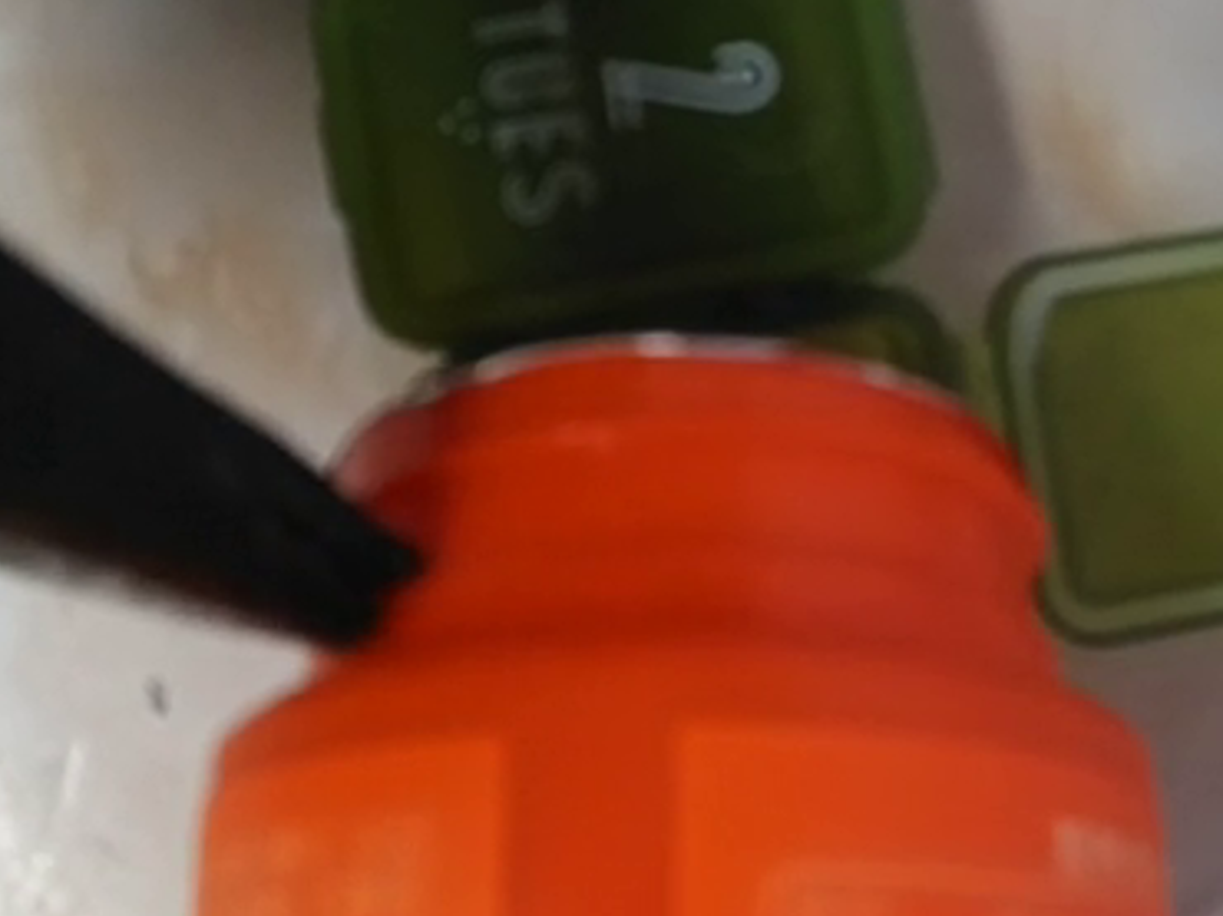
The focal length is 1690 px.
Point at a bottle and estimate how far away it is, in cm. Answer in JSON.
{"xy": [689, 914], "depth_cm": 6.5}
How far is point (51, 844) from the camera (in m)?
0.139
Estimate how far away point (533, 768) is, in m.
0.068
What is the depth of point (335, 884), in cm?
7.0
